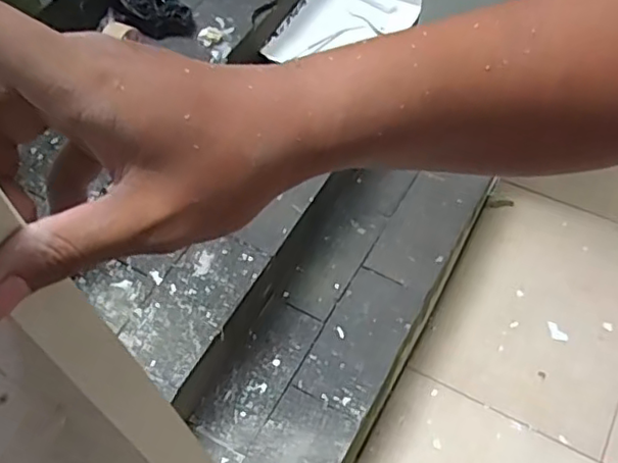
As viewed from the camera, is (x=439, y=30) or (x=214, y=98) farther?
(x=439, y=30)

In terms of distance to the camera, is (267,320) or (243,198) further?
(267,320)

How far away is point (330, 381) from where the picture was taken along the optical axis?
1.24 meters

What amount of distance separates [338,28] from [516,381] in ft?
2.92

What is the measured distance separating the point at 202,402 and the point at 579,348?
0.84 m

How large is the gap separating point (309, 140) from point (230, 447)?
1.03 m

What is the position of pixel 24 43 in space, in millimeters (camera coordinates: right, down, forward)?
(-89, -59, 196)

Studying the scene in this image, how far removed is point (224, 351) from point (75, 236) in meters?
1.09

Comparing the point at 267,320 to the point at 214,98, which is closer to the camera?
the point at 214,98

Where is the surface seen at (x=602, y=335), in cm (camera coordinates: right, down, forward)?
(64.9, 22.8, 148.0)

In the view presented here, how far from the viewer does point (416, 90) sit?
26.4cm

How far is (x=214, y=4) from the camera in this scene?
139.3cm

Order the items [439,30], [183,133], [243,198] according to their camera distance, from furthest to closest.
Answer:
[439,30]
[243,198]
[183,133]

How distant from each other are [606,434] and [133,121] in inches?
54.80

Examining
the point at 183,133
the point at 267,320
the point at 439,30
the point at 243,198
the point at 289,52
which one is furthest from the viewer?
the point at 289,52

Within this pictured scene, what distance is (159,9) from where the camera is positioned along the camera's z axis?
1.34 m

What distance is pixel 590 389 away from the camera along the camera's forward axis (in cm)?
141.2

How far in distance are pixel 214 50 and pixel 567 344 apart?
1.00 m

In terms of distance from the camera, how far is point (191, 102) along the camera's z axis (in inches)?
8.62

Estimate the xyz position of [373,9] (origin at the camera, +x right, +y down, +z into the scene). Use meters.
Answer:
(0.154, -0.534, 1.536)

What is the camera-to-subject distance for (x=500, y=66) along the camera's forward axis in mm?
281

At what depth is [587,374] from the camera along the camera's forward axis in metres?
1.43

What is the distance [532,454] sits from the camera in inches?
52.56
